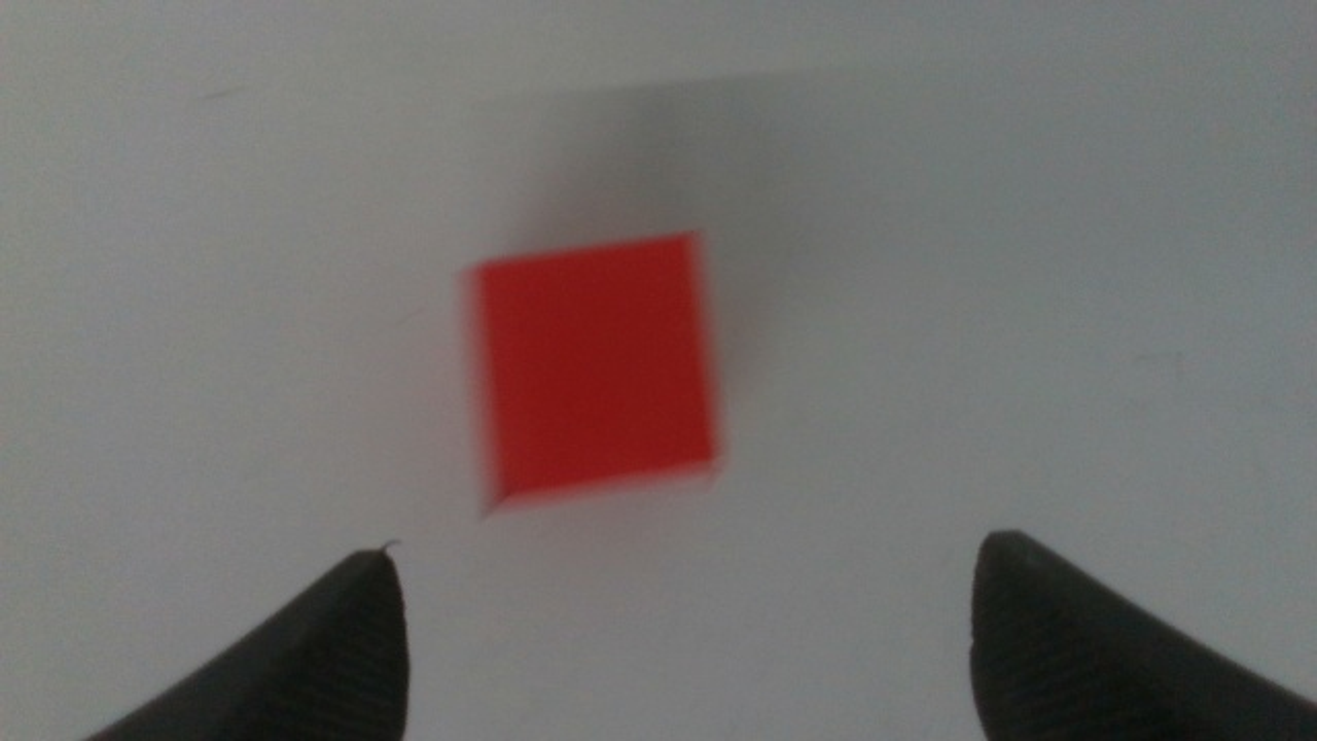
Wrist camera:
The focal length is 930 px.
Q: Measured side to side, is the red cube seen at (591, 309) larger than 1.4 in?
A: Yes.
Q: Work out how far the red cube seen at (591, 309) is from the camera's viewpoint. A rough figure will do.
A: 8 in.
